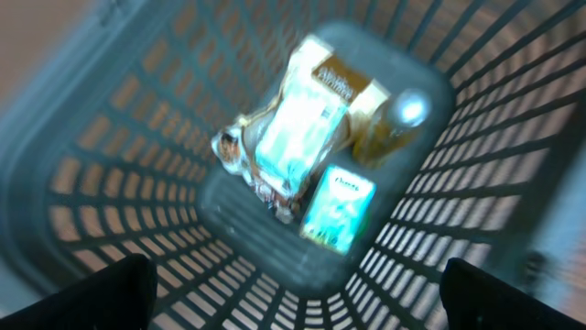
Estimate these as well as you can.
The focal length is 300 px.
> If the robot must leave behind whichever item appears nearer the bottom of the photo, which of the teal packet near x=344, y=192 or the bottle near x=397, y=120 does it take?
the bottle
> If you pan a magnifier downward starting at the photo's top edge, which of the bottle near x=397, y=120 or the teal packet near x=344, y=192 does it pass over first?
the bottle
